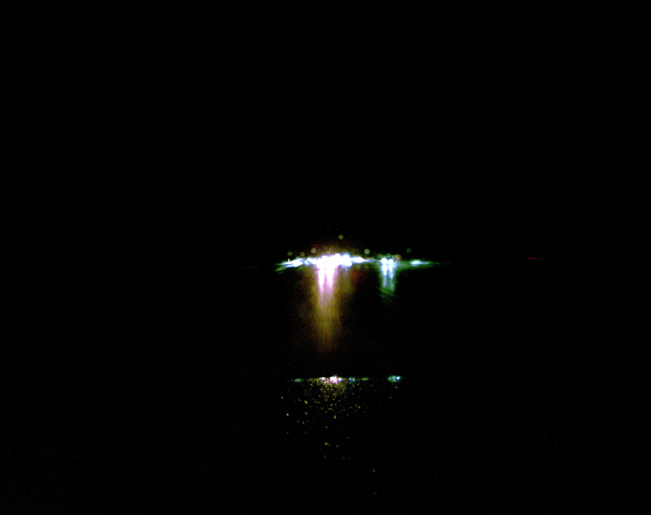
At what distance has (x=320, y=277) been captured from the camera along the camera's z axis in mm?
19387

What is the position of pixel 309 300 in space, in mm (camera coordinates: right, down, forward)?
(-713, 1623, 9237)

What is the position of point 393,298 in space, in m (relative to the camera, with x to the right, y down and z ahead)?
(2.65, 1.50, 9.04)

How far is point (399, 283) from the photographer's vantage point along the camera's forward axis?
527 inches

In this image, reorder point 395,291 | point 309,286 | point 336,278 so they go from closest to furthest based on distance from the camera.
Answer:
point 395,291
point 309,286
point 336,278

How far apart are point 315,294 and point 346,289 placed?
2.01 meters

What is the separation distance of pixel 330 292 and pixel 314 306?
3279mm

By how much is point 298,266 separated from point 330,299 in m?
30.5

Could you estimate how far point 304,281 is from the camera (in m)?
16.4

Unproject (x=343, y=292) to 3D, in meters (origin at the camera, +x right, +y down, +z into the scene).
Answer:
(0.83, 1.54, 11.07)

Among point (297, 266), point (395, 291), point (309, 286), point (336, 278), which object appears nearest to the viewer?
point (395, 291)

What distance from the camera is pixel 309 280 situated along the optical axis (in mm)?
17619

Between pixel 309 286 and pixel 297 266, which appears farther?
pixel 297 266

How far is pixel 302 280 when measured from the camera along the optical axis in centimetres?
1815

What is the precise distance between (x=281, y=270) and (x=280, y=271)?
1.64 metres

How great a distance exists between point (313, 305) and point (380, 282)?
23.7 feet

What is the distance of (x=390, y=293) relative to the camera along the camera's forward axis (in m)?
10.1

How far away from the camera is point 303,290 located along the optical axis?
12.0 m

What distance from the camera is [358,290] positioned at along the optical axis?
11.2 m

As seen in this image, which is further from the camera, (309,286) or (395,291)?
(309,286)

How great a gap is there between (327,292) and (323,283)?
409 cm

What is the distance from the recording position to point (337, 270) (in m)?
29.7
